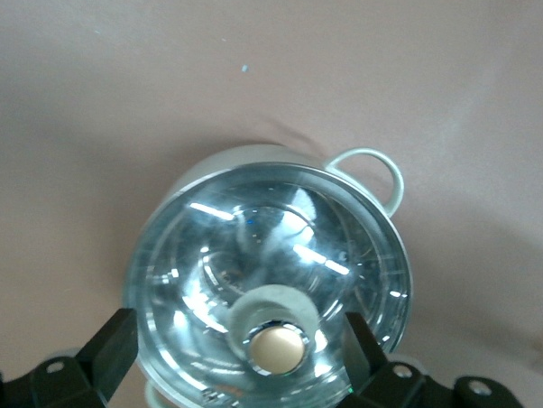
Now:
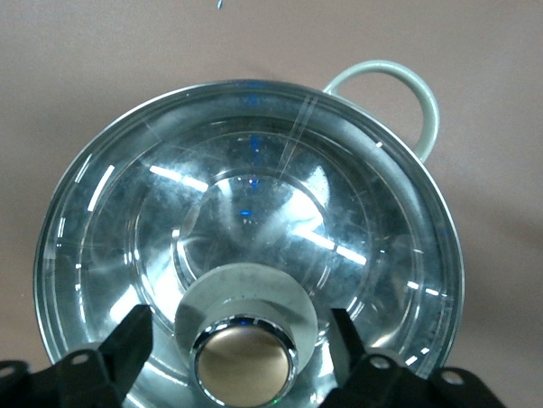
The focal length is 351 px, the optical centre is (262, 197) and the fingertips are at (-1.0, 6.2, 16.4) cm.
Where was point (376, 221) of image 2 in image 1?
[355, 244]
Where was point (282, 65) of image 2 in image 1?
[292, 119]
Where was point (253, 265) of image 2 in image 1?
[279, 286]
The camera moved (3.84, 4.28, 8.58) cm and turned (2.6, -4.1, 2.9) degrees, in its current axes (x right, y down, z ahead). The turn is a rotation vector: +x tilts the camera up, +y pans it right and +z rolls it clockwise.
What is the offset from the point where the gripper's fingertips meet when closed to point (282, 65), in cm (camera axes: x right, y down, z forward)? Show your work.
Same point in image 1: (292, 119)
Lens distortion: small
Without the rotation = (292, 119) rotated by (-2.6, 4.1, -2.9) degrees = (314, 133)
Disparity in y = 133 - 65 = 68 px
Pixels from centre = 133 - 197 = -64 px
Depth = (focal length * move down - pixels from centre * move ahead) / disparity = (351 * 4.28 - (-64) * 8.58) / 68 = (1502.28 - (-549.12)) / 68 = 2051.4 / 68 = 30.2 cm
Right of the camera = (x - centre x) * depth / focal length = (282 - 262) * 30.2 / 351 = 1.7 cm
Down from the camera = (y - centre y) * depth / focal length = (65 - 197) * 30.2 / 351 = -11.4 cm
Offset = (right, down, depth) - fingertips = (1.7, -11.4, 30.2) - (-1.0, 6.2, 16.4) = (2.7, -17.6, 13.8) cm
Between the fingers? no
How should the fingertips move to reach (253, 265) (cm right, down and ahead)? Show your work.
Same point in image 1: (279, 286)
Lens distortion: small
Without the rotation = (279, 286) rotated by (-2.6, 4.1, -2.9) degrees = (310, 302)
Disparity in x = 310 - 253 = 57 px
Pixels from centre = 310 - 262 = 48 px
Depth = (focal length * move right - pixels from centre * move ahead) / disparity = (351 * 3.84 - 48 * 8.58) / 57 = (1347.84 - 411.84) / 57 = 936 / 57 = 16.4 cm
Right of the camera = (x - centre x) * depth / focal length = (253 - 262) * 16.4 / 351 = -0.4 cm
Down from the camera = (y - centre y) * depth / focal length = (265 - 197) * 16.4 / 351 = 3.2 cm
Offset = (right, down, depth) - fingertips = (-0.4, 3.2, 16.4) - (-1.0, 6.2, 16.4) = (0.6, -3.0, 0.0) cm
Between the fingers? no
